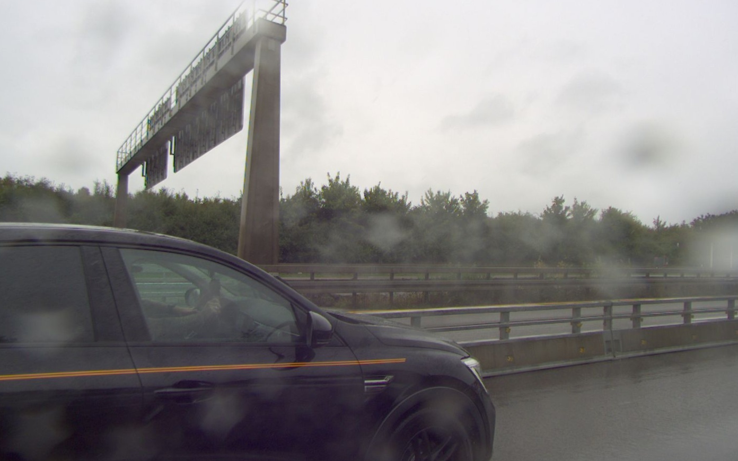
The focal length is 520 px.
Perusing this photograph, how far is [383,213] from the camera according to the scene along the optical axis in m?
47.6

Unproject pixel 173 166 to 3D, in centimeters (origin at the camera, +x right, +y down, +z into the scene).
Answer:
(-975, -307, 2530)

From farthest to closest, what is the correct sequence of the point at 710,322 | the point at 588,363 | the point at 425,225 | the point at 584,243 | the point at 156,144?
1. the point at 584,243
2. the point at 425,225
3. the point at 156,144
4. the point at 710,322
5. the point at 588,363

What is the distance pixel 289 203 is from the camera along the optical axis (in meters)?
43.1

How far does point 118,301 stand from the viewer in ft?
6.57

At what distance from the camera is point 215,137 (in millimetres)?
20444

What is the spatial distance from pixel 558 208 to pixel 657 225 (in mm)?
24568

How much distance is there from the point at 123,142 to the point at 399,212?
25820 mm

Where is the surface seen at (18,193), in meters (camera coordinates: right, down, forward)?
(-22.96, -2.41, 32.40)

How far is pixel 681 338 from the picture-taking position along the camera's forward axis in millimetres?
9055

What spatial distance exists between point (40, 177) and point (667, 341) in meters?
36.3

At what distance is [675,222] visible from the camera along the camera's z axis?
78.6 m

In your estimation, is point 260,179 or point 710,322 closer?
point 710,322

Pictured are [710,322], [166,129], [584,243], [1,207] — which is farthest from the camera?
[584,243]

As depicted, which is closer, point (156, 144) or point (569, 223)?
point (156, 144)

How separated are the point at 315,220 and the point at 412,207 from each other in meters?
11.6

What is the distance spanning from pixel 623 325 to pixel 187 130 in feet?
62.8

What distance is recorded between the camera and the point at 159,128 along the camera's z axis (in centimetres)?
2391

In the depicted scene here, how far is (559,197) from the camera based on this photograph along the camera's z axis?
204ft

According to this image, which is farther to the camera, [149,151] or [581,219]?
[581,219]

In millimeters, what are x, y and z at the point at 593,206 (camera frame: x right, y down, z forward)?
(26252, -2664, 64523)

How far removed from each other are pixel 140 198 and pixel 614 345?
3363 centimetres

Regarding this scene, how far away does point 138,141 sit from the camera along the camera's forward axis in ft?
88.5
